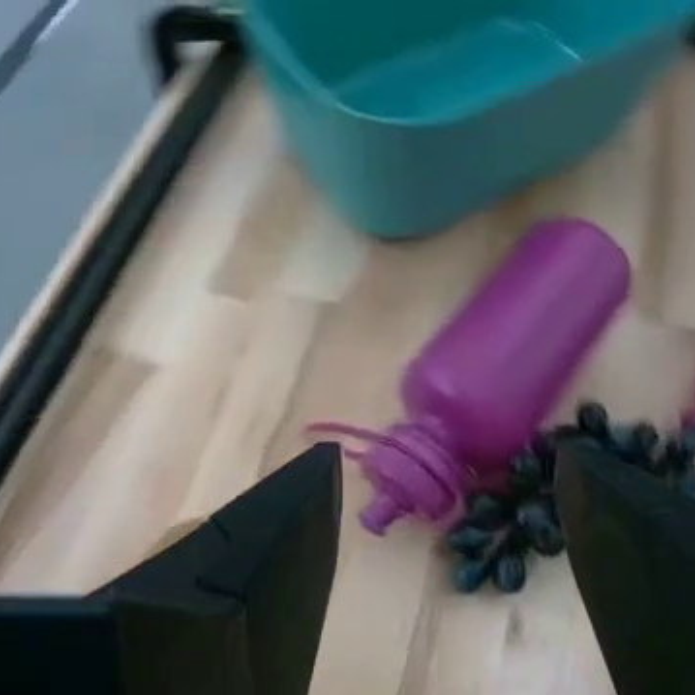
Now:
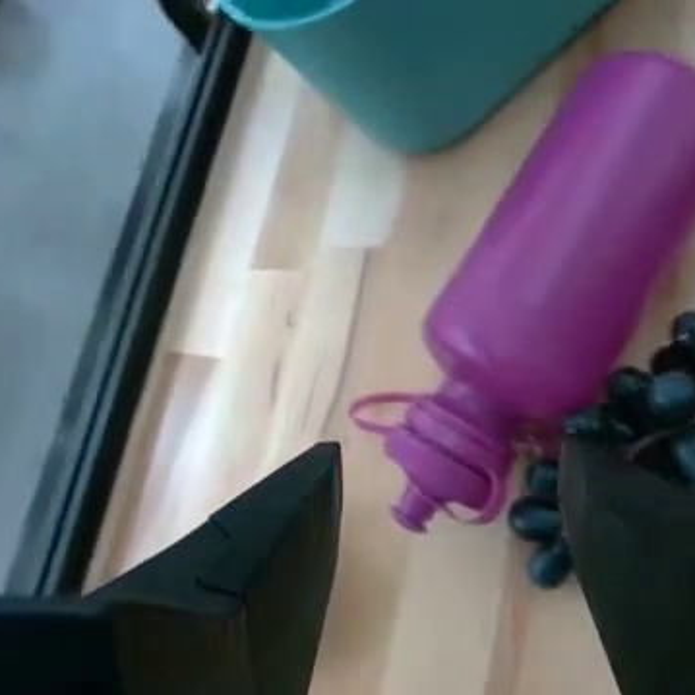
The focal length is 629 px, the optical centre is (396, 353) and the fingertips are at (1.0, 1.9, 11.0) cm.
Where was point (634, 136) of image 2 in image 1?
[576, 273]
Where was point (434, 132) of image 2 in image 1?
[411, 226]
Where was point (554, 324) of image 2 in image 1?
[518, 386]
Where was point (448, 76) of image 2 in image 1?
[435, 190]
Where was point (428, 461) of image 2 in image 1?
[411, 474]
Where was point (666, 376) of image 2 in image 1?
[580, 439]
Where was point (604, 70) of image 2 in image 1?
[558, 225]
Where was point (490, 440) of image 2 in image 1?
[454, 465]
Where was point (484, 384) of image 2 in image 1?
[453, 421]
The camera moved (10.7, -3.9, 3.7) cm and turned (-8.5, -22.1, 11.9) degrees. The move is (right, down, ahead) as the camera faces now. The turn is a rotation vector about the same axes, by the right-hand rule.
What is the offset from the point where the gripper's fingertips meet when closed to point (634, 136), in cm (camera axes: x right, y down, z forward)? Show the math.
Same point in image 1: (576, 273)
Lens distortion: small
With the camera's turn undone = (576, 273) rotated by (8.5, 22.1, -11.9) degrees = (862, 71)
Disparity in x = 862 - 634 = 228 px
Pixels from centre = 862 - 396 = 466 px
Depth = (focal length * move right - pixels from centre * move ahead) / disparity = (629 * 10.7 - 466 * 3.7) / 228 = (6730.3 - 1724.2) / 228 = 5006.1 / 228 = 22.0 cm
Right of the camera = (x - centre x) * depth / focal length = (634 - 396) * 22.0 / 629 = 8.3 cm
Down from the camera = (y - centre y) * depth / focal length = (136 - 353) * 22.0 / 629 = -7.6 cm
From the fingertips = (right, down, depth) - fingertips = (8.3, -7.6, 22.0) - (1.0, 1.9, 11.0) = (7.3, -9.5, 11.0) cm
Would closing now pinch that exact spot? no
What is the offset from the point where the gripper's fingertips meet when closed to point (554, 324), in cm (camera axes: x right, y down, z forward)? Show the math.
Same point in image 1: (518, 386)
Lens distortion: small
With the camera's turn undone = (518, 386) rotated by (8.5, 22.1, -11.9) degrees = (801, 230)
Disparity in x = 801 - 554 = 247 px
Pixels from centre = 801 - 396 = 405 px
Depth = (focal length * move right - pixels from centre * move ahead) / disparity = (629 * 10.7 - 405 * 3.7) / 247 = (6730.3 - 1498.5) / 247 = 5231.8 / 247 = 21.2 cm
Right of the camera = (x - centre x) * depth / focal length = (554 - 396) * 21.2 / 629 = 5.3 cm
Down from the camera = (y - centre y) * depth / focal length = (324 - 353) * 21.2 / 629 = -1.0 cm
From the fingertips = (right, down, depth) - fingertips = (5.3, -1.0, 21.2) - (1.0, 1.9, 11.0) = (4.3, -2.9, 10.2) cm
Would closing now pinch that exact spot? no
